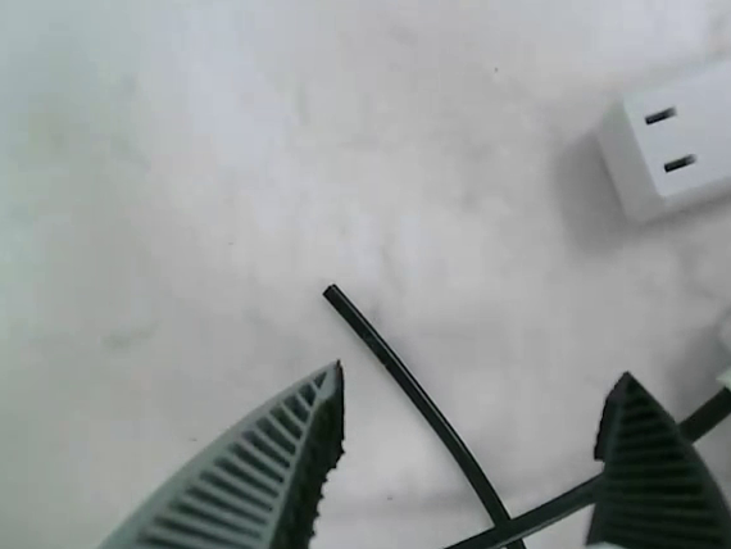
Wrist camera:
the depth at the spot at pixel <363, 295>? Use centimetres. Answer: It's about 15.5 cm away.
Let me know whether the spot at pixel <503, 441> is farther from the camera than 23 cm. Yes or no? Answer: no
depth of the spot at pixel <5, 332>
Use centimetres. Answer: Maybe 17.0 cm.
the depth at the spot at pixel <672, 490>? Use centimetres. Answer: Its depth is about 8.9 cm.
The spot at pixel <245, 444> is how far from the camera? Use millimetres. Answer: About 99 mm.
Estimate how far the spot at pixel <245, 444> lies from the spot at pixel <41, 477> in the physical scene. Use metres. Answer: Estimated: 0.101 m.
